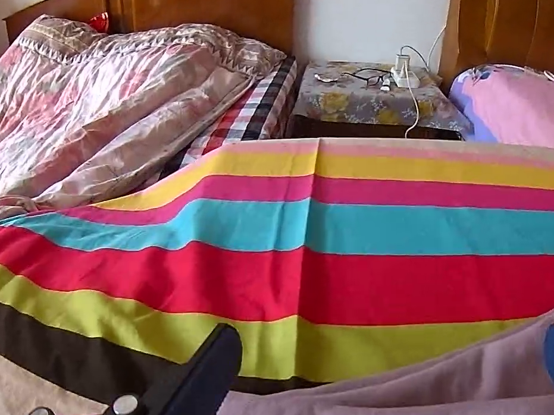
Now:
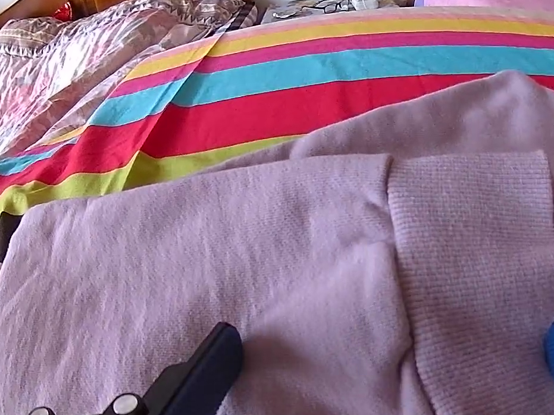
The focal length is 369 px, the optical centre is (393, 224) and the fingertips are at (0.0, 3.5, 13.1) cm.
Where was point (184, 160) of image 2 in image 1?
[350, 333]
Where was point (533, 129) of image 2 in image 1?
out of view
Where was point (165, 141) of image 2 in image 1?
[315, 300]
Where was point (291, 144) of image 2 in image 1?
[480, 357]
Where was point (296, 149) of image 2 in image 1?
[486, 366]
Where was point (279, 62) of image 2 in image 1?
[403, 208]
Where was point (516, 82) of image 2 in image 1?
out of view
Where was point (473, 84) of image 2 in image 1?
out of view
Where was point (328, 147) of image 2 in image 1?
[511, 363]
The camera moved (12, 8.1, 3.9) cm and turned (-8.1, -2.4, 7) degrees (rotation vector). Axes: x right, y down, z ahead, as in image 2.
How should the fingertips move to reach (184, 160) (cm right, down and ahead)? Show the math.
Same point in image 1: (350, 333)
Lens distortion: too large to triangulate
Depth by eye ≈ 20.2 cm
Right of the camera ≈ -13.1 cm
Down from the camera ≈ -4.1 cm
Offset = (right, down, depth) - fingertips = (-13.1, -4.1, 20.2) - (0.0, 3.5, 13.1) = (-13.1, -7.6, 7.1) cm
Would closing now pinch that exact spot? no
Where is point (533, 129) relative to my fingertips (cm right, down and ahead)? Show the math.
Same point in image 1: out of view, so can't triangulate
Depth by eye ≈ 19.6 cm
Right of the camera ≈ 8.1 cm
Down from the camera ≈ -5.5 cm
Offset = (right, down, depth) - fingertips = (8.1, -5.5, 19.6) - (0.0, 3.5, 13.1) = (8.1, -9.0, 6.5) cm
Would closing now pinch that exact spot? no
